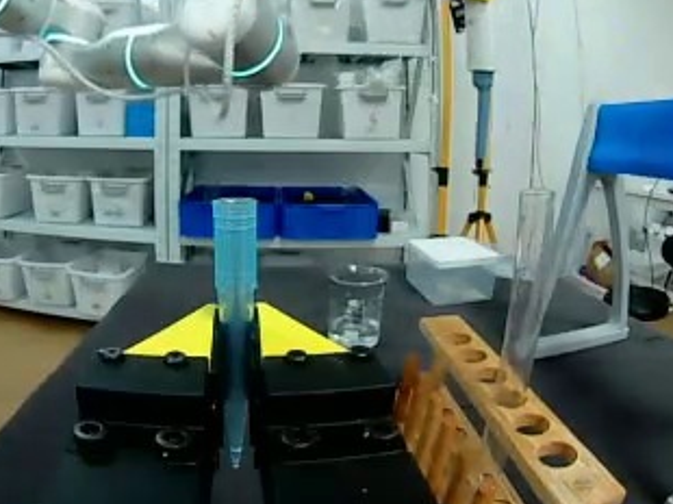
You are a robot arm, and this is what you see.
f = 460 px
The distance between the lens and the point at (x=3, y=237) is 2145 millimetres.
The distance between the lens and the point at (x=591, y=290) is 2190 millimetres.
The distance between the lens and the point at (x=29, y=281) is 1870 millimetres.
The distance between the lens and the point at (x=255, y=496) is 279 millimetres.
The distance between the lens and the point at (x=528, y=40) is 2425 millimetres.
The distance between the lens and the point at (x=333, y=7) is 1787 millimetres.
